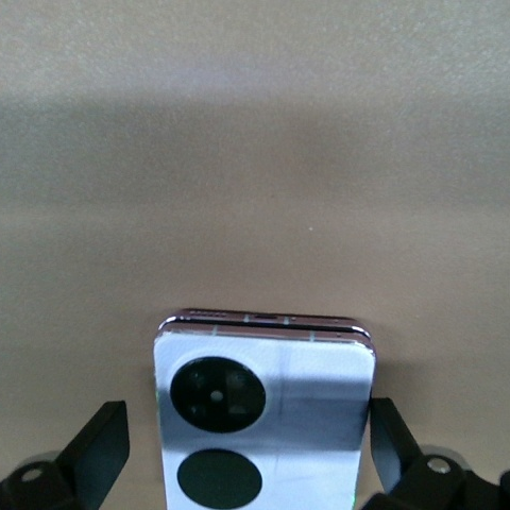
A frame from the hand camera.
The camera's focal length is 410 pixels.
Could you tell me how far to the left or right the lavender phone at <265, 426> is from the fingers? (in cm) Answer in JSON. Positive means right. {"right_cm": 0.7}
Please report the distance between the lens and the lavender phone at <265, 426>. (in cm) Answer in JSON. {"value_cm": 14.3}
